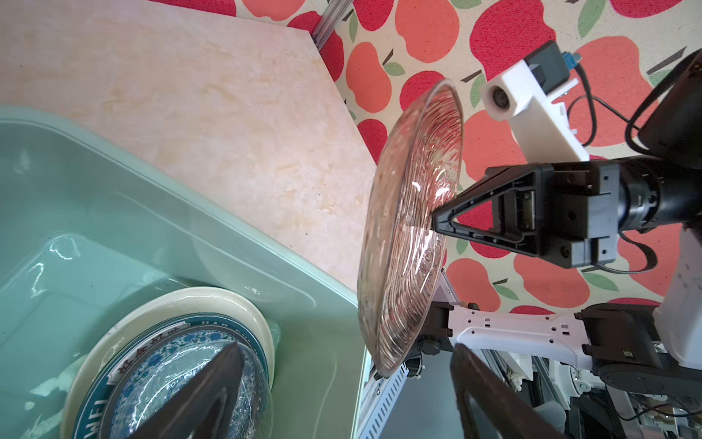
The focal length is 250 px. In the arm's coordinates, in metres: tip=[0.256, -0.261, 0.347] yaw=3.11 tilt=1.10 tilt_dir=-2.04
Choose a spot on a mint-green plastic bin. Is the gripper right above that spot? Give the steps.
Mint-green plastic bin: at (110, 236)
Spot straight below the gripper: (191, 350)
Gap right in the picture ≈ -0.109 m
Gap up in the picture ≈ 0.112 m
Picture right, in the arm's axes = (cos(yaw), sin(yaw)) = (cos(3.11), sin(3.11)) = (-1.000, 0.032)
Picture up, in the arm's axes = (-sin(yaw), cos(yaw)) = (-0.032, -1.000)
Move = gap right * picture right + gap up * picture up = -0.109 * (-1.000, 0.032) + 0.112 * (-0.032, -1.000) = (0.105, -0.115) m
New position = tip + move = (0.256, -0.261) + (0.105, -0.115) = (0.361, -0.376) m
Distance to move = sqrt(0.105^2 + (-0.115)^2) = 0.156 m
Lined up (within 0.02 m)? 0.156 >= 0.02, so no
